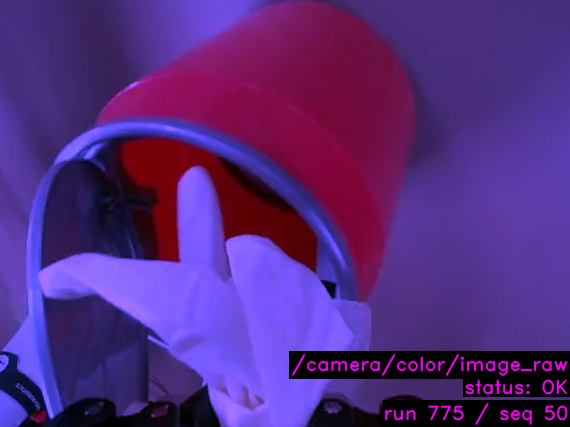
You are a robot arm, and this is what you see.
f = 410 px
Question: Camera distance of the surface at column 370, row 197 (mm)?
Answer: 184 millimetres from the camera.

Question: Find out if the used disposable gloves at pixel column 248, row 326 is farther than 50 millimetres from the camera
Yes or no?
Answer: Yes.

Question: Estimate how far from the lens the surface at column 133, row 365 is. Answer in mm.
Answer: About 202 millimetres from the camera.

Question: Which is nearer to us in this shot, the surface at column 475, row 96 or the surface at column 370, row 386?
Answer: Pretty sure it's the surface at column 475, row 96.

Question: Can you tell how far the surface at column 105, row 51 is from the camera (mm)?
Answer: I'd say 392 millimetres.

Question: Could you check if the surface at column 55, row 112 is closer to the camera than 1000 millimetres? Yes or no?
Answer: Yes.

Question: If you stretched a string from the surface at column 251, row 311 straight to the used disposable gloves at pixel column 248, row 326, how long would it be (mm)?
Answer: 4 millimetres

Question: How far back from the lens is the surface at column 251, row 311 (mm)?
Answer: Depth: 120 millimetres.

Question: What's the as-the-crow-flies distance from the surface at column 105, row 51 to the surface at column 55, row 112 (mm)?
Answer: Estimated: 118 millimetres.

